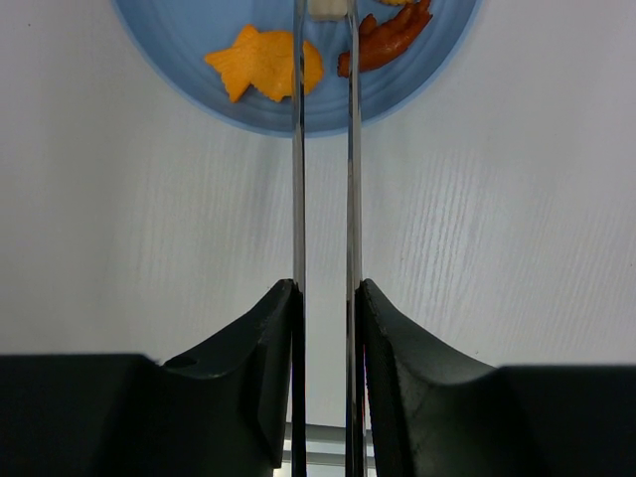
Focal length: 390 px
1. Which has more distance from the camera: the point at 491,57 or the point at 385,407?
point at 491,57
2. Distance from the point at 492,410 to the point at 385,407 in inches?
1.6
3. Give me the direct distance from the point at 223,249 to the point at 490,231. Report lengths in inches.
6.9
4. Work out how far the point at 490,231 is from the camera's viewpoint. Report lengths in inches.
10.0
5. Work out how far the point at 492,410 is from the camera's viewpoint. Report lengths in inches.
1.3
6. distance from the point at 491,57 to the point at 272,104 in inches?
5.3
